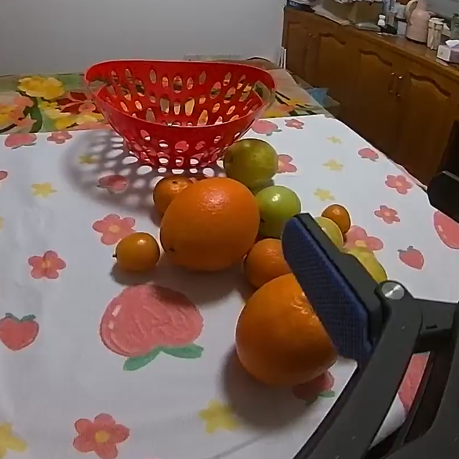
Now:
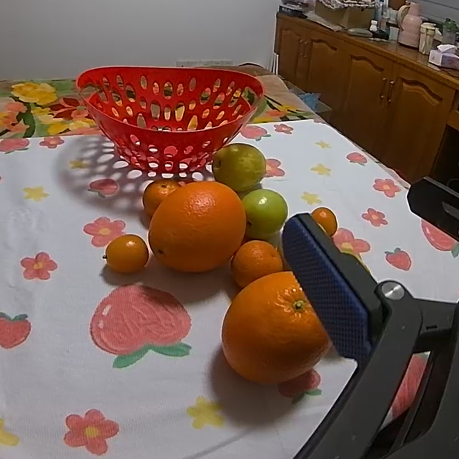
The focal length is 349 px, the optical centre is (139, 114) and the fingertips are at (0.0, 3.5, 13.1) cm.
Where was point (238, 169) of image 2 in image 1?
[251, 165]
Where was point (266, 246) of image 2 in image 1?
[279, 245]
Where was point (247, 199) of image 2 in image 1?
[260, 195]
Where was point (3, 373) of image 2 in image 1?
[11, 377]
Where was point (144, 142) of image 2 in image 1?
[154, 137]
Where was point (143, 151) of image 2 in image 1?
[153, 146]
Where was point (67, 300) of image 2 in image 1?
[76, 300]
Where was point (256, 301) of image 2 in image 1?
[273, 301]
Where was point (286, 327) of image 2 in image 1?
[304, 329]
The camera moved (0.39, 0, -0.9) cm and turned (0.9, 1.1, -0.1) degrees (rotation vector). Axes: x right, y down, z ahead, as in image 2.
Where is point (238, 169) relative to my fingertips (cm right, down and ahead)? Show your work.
In image 1: (251, 165)
Lens distortion: small
Corrected for the turn = (251, 165) rotated by (-0.9, -1.1, 0.1) degrees = (244, 170)
Parallax in x = 244 - 238 = 6 px, too small to triangulate
Depth ≈ 37.5 cm
Right of the camera ≈ 11.1 cm
Down from the camera ≈ 6.1 cm
From the fingertips = (right, down, depth) - fingertips = (11.1, 6.1, 37.5) - (0.0, 3.5, 13.1) = (11.1, 2.6, 24.4) cm
Would closing now pinch that exact spot? no
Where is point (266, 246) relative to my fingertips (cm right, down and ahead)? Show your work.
In image 1: (279, 245)
Lens distortion: too large to triangulate
Depth ≈ 26.8 cm
Right of the camera ≈ 10.8 cm
Down from the camera ≈ 11.2 cm
From the fingertips = (right, down, depth) - fingertips = (10.8, 11.2, 26.8) - (0.0, 3.5, 13.1) = (10.8, 7.7, 13.7) cm
Would closing now pinch that exact spot? no
